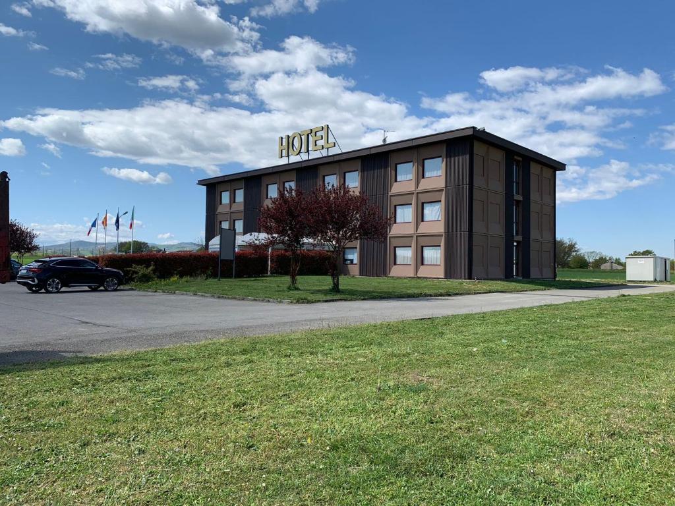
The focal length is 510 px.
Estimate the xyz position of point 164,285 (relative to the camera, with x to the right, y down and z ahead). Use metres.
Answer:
(-8.61, 1.62, 25.58)

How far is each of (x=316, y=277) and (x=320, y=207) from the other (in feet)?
48.2

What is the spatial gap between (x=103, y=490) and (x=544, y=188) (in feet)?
150

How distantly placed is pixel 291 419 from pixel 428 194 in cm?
3364

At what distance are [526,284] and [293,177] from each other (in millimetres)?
23842

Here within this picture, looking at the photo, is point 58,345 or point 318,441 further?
point 58,345

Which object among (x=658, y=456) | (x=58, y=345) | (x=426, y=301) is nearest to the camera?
(x=658, y=456)

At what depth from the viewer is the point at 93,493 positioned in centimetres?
294

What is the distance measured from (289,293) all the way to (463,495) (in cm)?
1738

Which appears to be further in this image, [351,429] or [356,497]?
[351,429]

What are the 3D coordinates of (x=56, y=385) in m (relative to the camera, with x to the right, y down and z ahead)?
(-2.84, 1.34, 5.20)

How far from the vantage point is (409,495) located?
2.93m

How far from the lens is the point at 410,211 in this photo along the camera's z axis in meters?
37.8

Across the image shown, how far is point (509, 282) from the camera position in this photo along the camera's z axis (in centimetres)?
3145

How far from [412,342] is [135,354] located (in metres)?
3.97

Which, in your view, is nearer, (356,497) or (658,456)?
(356,497)

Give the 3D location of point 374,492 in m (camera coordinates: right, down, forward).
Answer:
(0.21, 1.37, 2.95)

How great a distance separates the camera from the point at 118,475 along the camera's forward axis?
315cm

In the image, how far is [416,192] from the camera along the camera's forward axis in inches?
1463

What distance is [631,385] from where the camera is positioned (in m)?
5.23

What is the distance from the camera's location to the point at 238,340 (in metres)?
8.06

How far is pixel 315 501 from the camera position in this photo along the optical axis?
2852 mm

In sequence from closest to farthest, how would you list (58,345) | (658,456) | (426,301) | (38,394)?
1. (658,456)
2. (38,394)
3. (58,345)
4. (426,301)
